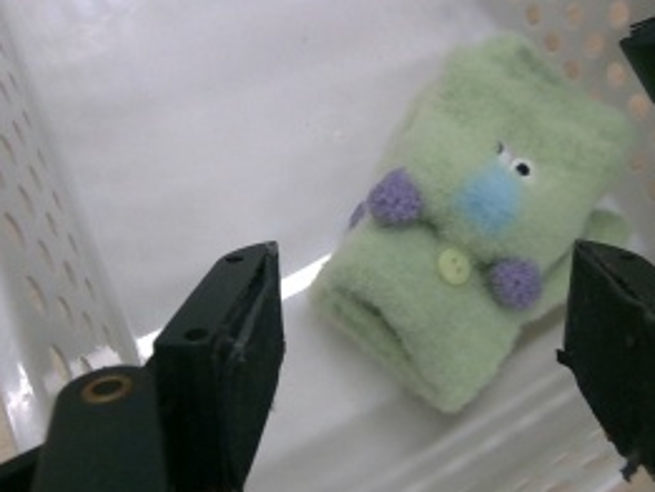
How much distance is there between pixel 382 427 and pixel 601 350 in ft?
0.36

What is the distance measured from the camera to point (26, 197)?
5.81 inches

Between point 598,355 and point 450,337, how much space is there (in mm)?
74

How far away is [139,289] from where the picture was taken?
0.19m

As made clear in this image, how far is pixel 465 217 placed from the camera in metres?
0.16

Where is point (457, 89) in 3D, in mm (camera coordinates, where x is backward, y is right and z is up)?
(-173, 43, 51)

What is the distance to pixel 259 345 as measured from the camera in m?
0.09

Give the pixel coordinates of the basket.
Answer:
(6, 219)

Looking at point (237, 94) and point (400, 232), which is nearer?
point (400, 232)

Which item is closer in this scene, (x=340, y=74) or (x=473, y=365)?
(x=473, y=365)

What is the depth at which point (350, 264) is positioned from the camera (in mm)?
157

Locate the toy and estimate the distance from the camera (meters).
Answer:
(480, 207), 0.159 meters

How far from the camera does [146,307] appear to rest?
0.613 ft

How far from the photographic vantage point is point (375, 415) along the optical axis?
181 mm

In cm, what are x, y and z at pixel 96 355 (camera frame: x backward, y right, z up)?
(-14.2, -5.7, -2.7)

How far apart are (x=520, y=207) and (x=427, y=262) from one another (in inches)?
1.32

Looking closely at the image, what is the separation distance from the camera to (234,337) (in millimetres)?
77

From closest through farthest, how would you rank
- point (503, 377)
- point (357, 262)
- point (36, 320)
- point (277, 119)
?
1. point (36, 320)
2. point (357, 262)
3. point (503, 377)
4. point (277, 119)

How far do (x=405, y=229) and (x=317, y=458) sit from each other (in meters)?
0.08
